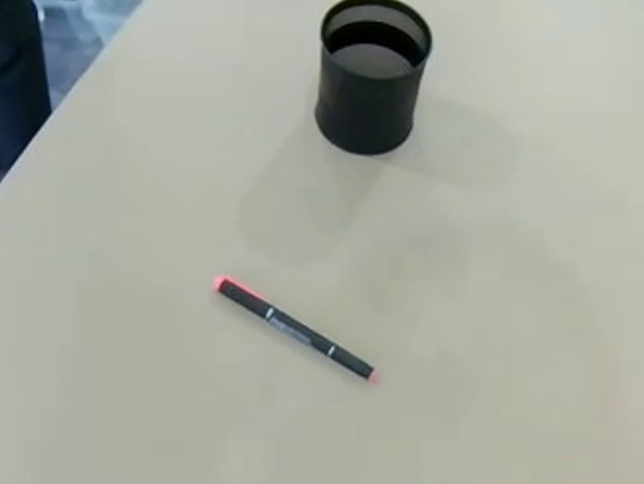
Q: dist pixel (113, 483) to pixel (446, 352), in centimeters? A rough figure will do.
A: 26 cm.
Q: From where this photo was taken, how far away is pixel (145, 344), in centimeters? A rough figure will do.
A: 51 cm.
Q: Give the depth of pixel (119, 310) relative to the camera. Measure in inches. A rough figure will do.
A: 20 in.
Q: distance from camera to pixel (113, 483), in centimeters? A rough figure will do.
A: 46 cm.
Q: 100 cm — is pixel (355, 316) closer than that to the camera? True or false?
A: True.
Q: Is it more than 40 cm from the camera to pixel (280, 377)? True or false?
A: True.
